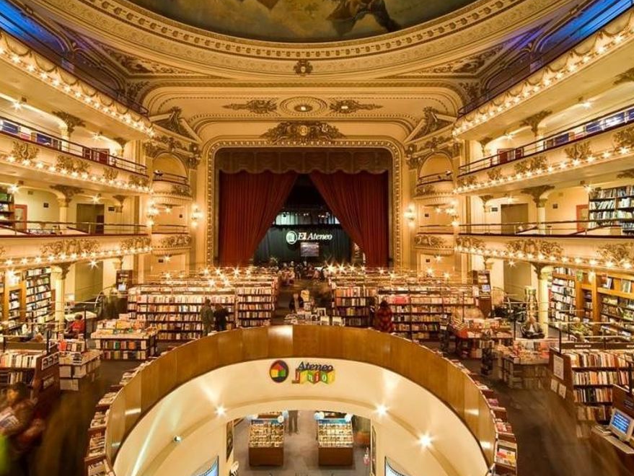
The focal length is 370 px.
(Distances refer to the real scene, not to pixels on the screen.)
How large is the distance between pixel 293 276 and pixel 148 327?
8279 mm

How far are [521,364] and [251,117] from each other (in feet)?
39.4

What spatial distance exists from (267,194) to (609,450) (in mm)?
13406

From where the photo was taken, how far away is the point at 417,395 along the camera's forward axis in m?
7.65

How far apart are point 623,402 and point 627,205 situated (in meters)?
6.19

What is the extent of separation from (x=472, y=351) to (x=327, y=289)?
457cm

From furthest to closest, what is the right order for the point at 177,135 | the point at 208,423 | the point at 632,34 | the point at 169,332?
1. the point at 177,135
2. the point at 169,332
3. the point at 208,423
4. the point at 632,34

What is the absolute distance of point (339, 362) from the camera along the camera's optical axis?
901 centimetres

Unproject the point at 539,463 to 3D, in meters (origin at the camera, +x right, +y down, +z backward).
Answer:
(2.68, 2.72, -4.74)

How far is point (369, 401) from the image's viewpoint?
29.0 feet

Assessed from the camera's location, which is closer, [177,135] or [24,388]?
[24,388]

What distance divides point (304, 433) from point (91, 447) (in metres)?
8.19

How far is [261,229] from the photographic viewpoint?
15.9 meters

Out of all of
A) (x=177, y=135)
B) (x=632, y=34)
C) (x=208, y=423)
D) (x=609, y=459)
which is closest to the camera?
(x=609, y=459)

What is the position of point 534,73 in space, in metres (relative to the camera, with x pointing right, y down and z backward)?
(4.92, -3.78, -8.49)

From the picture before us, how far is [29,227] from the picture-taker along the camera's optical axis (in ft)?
33.6

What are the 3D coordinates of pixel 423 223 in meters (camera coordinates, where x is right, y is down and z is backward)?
(4.27, -0.62, -15.23)

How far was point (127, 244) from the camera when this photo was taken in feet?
36.7

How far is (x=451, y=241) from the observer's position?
43.1ft

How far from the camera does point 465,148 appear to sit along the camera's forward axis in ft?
39.8

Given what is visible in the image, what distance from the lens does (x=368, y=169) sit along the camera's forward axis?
15529 millimetres

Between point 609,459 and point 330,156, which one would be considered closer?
point 609,459

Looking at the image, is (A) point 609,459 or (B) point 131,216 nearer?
(A) point 609,459
